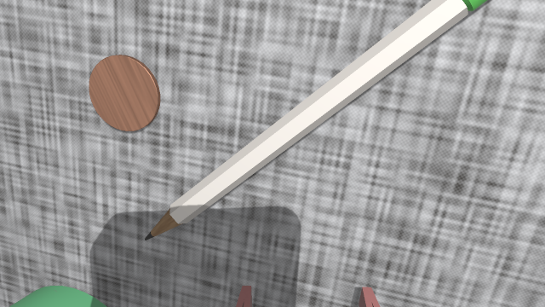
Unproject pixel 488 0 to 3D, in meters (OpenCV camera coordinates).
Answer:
(0.053, -0.038, 0.099)

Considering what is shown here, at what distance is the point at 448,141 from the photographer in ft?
0.37

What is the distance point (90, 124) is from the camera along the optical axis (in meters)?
0.14

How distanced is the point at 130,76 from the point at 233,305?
0.09 m

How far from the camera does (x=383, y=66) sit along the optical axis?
0.10 m

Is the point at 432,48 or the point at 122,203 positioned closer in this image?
the point at 432,48

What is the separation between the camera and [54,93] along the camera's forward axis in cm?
13.5

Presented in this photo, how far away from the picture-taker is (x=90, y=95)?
0.13m

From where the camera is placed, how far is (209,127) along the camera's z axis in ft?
0.41

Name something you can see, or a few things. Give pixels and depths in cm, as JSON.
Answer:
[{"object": "coin", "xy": [124, 92], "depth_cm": 12.7}, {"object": "pencil", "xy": [319, 107], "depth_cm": 10.9}]

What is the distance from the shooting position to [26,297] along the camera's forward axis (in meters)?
0.16

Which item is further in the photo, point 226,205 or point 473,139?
point 226,205

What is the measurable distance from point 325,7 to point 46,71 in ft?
0.31

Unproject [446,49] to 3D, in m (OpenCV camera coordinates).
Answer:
(0.045, -0.027, 0.104)

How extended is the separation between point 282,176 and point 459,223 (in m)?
0.05

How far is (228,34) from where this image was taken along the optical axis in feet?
0.38

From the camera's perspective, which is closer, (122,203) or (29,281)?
(122,203)

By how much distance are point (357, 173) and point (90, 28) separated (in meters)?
0.09
